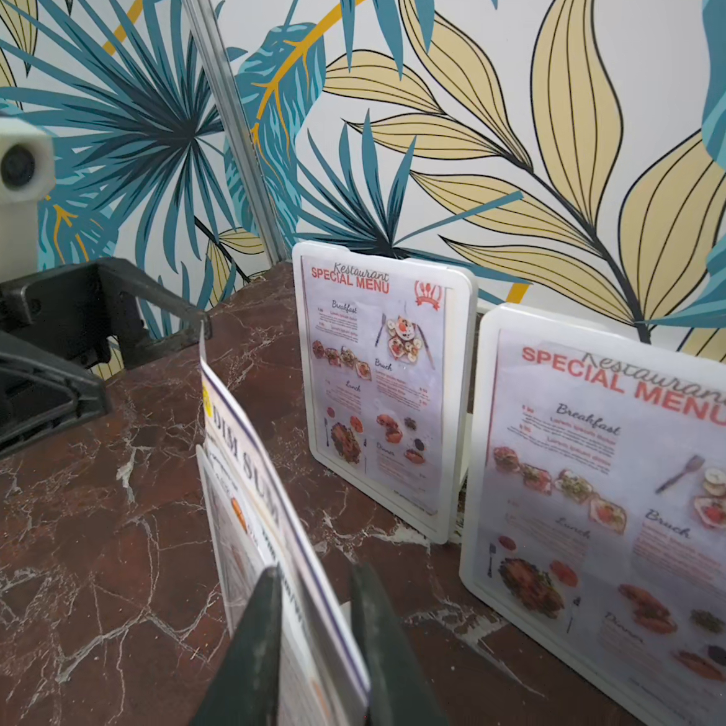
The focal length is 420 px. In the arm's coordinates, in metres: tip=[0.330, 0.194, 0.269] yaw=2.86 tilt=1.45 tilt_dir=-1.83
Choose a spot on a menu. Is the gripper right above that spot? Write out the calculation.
Menu: at (384, 311)
Where the gripper would land: (317, 586)
Gap right in the image ~ 0.037 m
Gap up in the image ~ 0.226 m
Image right, in the arm's axes = (cos(yaw), sin(yaw)) = (cos(2.86), sin(2.86)) = (-0.961, 0.278)
Image up, in the arm's axes = (-sin(yaw), cos(yaw)) = (-0.278, -0.961)
Move = gap right * image right + gap up * image up = 0.037 * (-0.961, 0.278) + 0.226 * (-0.278, -0.961) = (-0.098, -0.207) m
Goal = tip + move = (0.330, 0.194) + (-0.098, -0.207) = (0.232, -0.013) m
Distance to move = sqrt((-0.098)**2 + (-0.207)**2) = 0.229 m
Lined up (within 0.02 m)? 0.229 >= 0.02, so no
